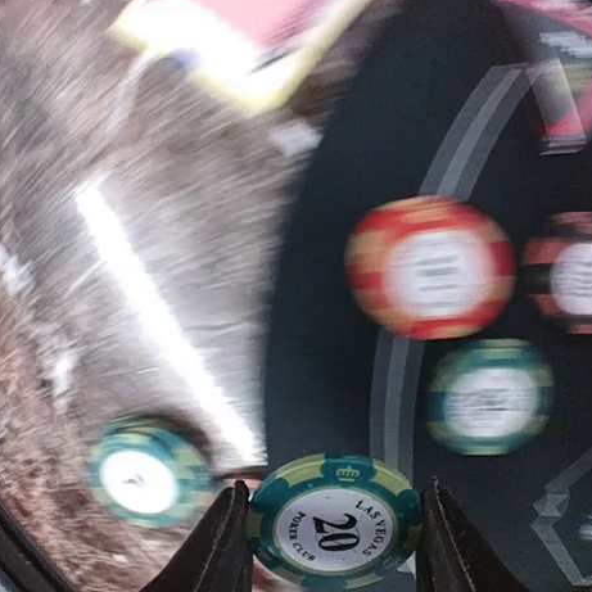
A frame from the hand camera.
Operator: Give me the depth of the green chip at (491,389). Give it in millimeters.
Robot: 138 mm from the camera.
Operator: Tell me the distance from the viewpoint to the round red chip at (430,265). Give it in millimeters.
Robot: Depth: 126 mm.
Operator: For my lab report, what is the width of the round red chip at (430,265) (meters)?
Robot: It measures about 0.052 m.
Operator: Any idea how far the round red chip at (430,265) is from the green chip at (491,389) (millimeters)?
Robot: Close to 49 mm.
